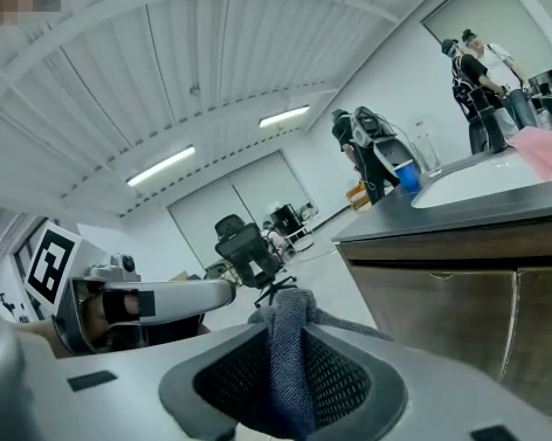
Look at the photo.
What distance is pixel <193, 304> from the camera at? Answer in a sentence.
From where the picture was taken, pixel <193, 304> is about 0.13 meters away.
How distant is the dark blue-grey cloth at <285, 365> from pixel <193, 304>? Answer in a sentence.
distance from pixel <193, 304> to the dark blue-grey cloth at <285, 365> is roughly 0.09 meters
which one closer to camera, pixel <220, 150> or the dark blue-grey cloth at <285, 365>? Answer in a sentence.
When pixel <220, 150> and the dark blue-grey cloth at <285, 365> are compared by distance to the camera, the closer is the dark blue-grey cloth at <285, 365>.
